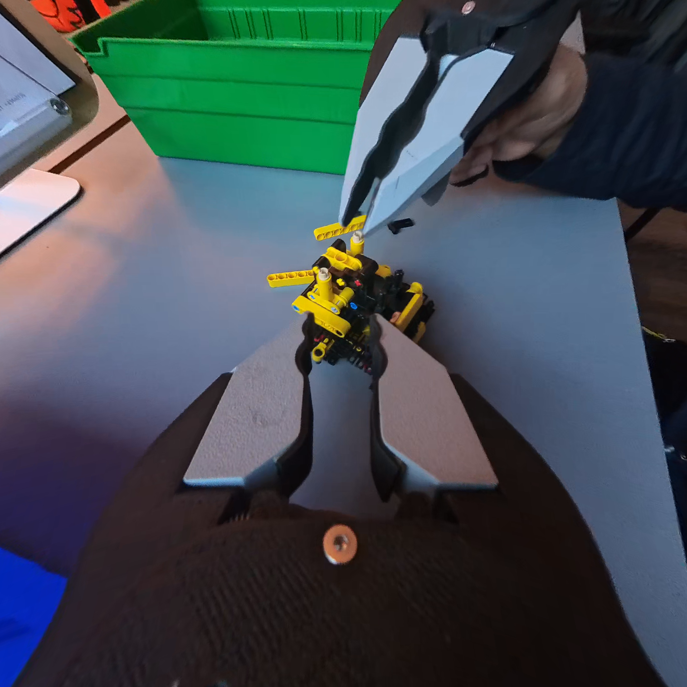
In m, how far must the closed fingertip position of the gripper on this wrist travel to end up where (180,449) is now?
0.100

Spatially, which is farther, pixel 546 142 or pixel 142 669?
pixel 546 142

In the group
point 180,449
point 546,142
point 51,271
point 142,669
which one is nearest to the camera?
point 142,669

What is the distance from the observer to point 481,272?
23.3 centimetres

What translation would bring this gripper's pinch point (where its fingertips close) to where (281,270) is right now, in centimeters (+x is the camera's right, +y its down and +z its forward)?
(-5.2, -4.7, 9.1)

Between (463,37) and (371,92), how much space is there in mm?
51

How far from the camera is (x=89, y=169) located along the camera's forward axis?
33.5 cm

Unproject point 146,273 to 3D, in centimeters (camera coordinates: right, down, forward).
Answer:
(-17.0, -6.0, 24.9)

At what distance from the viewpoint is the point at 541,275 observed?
228 mm

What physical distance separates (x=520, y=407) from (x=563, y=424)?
0.024 meters

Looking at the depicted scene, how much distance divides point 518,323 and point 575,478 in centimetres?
10.2

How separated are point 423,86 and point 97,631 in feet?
0.740

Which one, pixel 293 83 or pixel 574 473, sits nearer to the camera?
pixel 574 473

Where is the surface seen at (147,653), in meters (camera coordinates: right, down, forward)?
(-0.026, 0.042, 0.039)

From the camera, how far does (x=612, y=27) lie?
639mm

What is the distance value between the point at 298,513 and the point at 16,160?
34.0 centimetres

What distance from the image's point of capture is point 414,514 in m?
0.057

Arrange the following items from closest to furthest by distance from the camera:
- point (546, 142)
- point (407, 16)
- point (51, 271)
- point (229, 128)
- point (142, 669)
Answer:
1. point (142, 669)
2. point (407, 16)
3. point (546, 142)
4. point (51, 271)
5. point (229, 128)

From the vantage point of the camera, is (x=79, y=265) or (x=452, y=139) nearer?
(x=452, y=139)

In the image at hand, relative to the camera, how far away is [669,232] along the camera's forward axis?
1.272 m

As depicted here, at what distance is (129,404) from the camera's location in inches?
7.49

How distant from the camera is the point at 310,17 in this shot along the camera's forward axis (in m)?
0.345

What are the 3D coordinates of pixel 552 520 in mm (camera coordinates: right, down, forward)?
(41, 35, 57)

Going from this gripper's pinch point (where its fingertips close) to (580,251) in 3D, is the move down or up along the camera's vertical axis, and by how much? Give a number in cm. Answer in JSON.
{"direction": "up", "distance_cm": 6.1}

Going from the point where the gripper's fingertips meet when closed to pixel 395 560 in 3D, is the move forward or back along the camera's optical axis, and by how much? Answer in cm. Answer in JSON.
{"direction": "back", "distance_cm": 10.4}

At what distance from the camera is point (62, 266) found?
257 mm

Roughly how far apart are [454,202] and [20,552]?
39.1 centimetres
